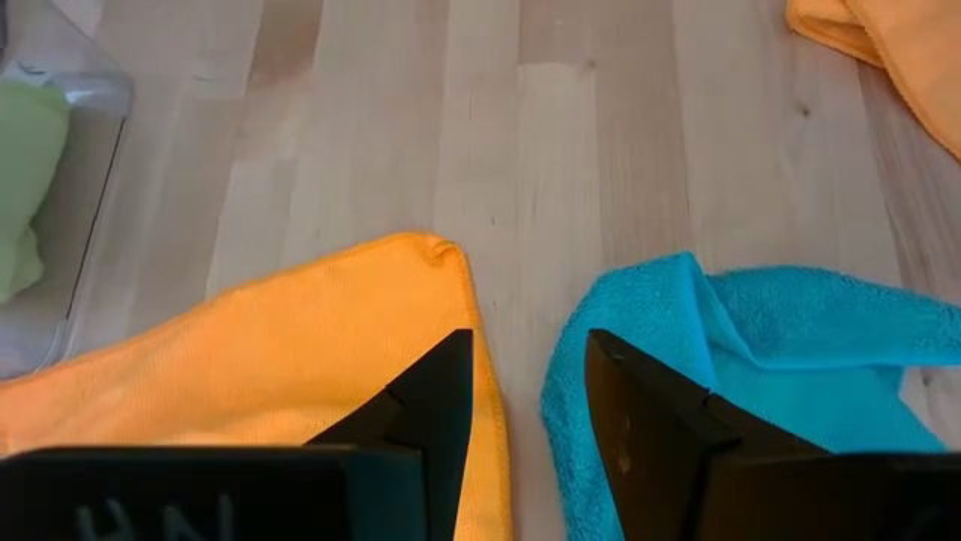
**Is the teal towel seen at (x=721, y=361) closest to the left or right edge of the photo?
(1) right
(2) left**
1

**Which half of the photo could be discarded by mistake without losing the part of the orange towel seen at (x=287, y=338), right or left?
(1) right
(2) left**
1

